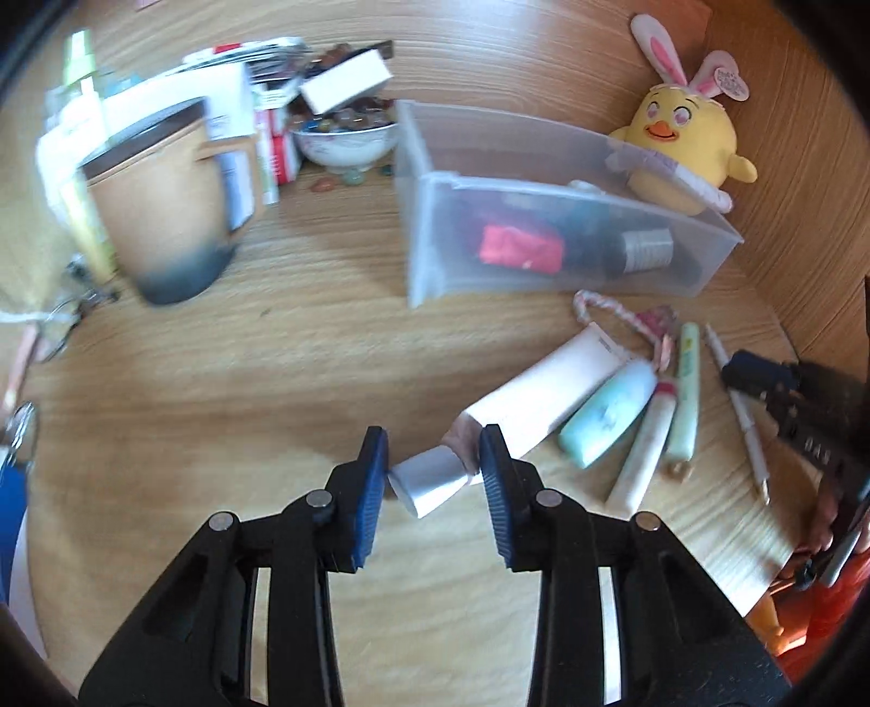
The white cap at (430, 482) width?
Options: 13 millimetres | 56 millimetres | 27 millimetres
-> 27 millimetres
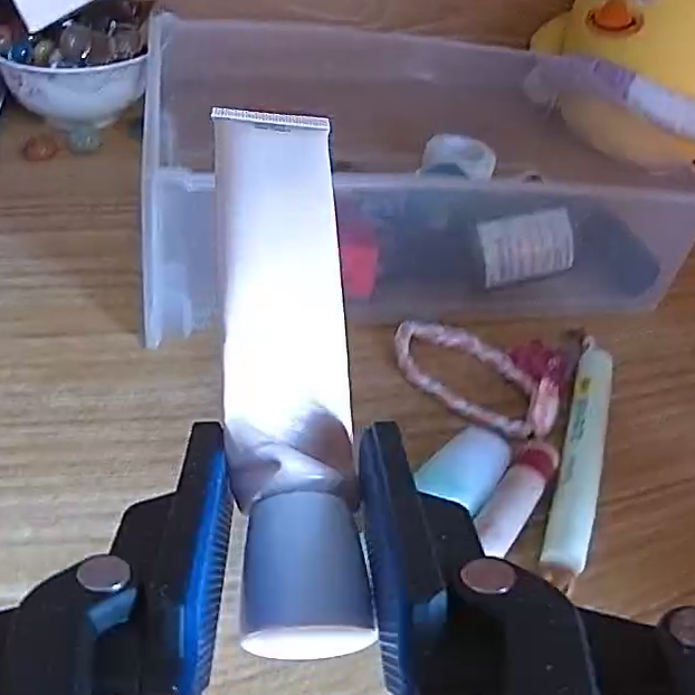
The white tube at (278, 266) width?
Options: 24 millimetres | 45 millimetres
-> 24 millimetres
